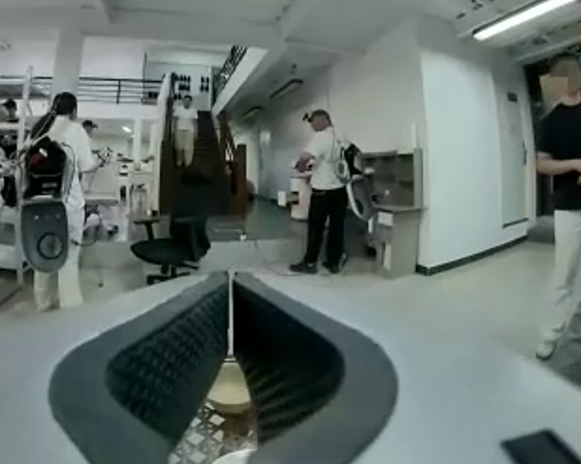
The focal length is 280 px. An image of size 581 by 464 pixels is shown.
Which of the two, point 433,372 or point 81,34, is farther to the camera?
point 81,34

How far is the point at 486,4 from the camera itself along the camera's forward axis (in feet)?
7.212

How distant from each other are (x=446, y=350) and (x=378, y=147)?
2.406 m

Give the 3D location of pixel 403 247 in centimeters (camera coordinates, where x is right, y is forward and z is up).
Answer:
(116.0, 302.1, -18.7)

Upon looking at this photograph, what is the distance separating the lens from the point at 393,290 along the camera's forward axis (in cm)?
274.3

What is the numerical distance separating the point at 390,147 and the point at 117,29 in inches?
136.10

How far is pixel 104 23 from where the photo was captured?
2.061m

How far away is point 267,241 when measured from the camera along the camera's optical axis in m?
3.381

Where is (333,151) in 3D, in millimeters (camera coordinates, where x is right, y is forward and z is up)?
(456, 2828, 797)

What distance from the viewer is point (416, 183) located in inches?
114.70

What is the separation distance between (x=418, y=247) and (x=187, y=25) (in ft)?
11.642

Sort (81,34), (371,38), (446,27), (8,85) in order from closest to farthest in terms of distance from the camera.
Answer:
(8,85) < (81,34) < (446,27) < (371,38)

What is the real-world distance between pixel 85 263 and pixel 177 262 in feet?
4.833

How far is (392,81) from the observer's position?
3.027 m

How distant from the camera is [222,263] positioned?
125.75 inches

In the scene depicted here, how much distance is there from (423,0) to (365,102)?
4.814 ft

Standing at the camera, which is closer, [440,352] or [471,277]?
[440,352]

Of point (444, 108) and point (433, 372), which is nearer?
point (433, 372)

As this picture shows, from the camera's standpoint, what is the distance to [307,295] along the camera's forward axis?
103.43 inches

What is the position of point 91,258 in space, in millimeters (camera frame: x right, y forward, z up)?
(-2127, 2730, -415)

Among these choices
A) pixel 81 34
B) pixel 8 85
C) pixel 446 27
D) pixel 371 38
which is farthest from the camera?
pixel 371 38

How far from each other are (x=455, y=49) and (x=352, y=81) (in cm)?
145.3

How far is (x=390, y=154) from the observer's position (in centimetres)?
318.9
